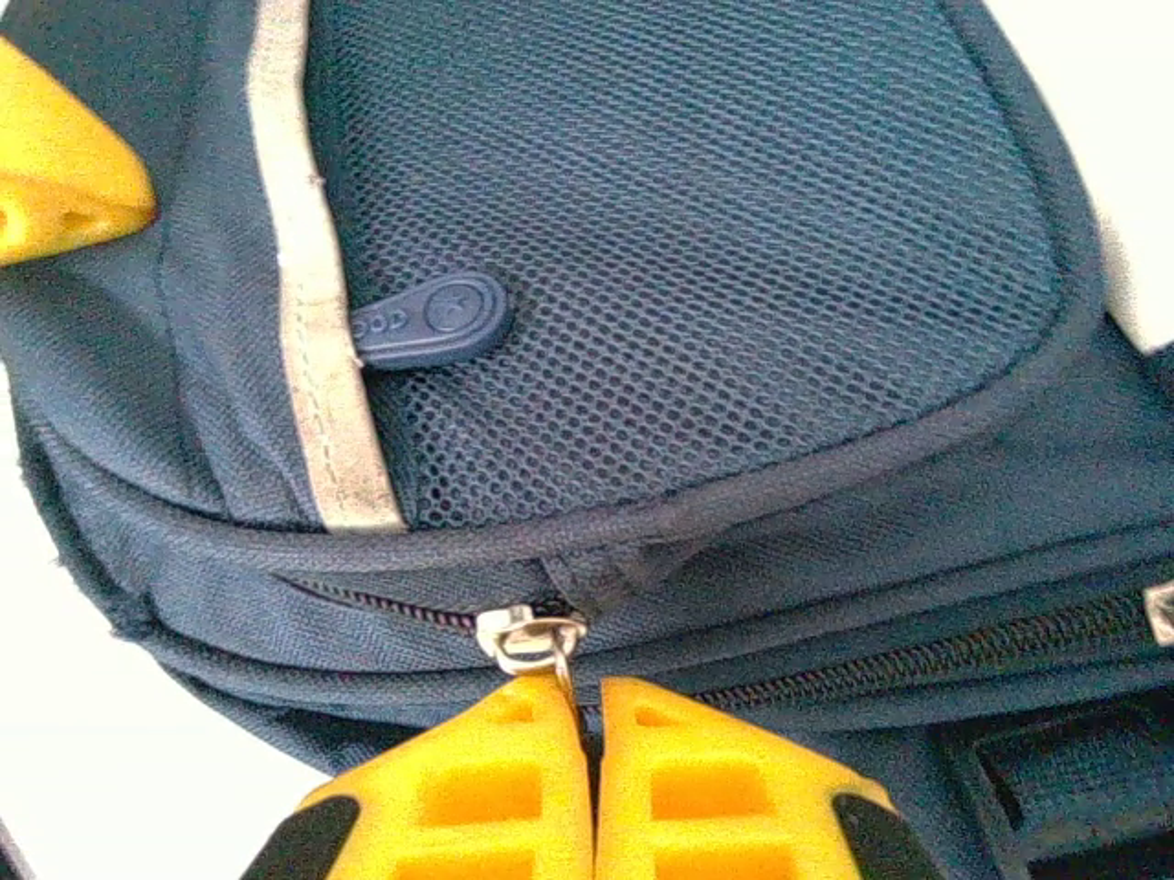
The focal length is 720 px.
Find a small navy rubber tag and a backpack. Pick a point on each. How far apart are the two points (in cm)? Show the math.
Small navy rubber tag: pixel (450, 319), depth ≈ 10.7 cm
Backpack: pixel (674, 330), depth ≈ 10.8 cm
Gap across the image ≈ 3.3 cm
Depth gap = 10.8 - 10.7 = 0.1 cm
Distance = √(gap across the image² + depth gap²) = √(3.3² + 0.1²) = 3.3 cm
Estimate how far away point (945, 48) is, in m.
0.120
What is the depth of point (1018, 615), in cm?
11.6
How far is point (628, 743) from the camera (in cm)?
7.3
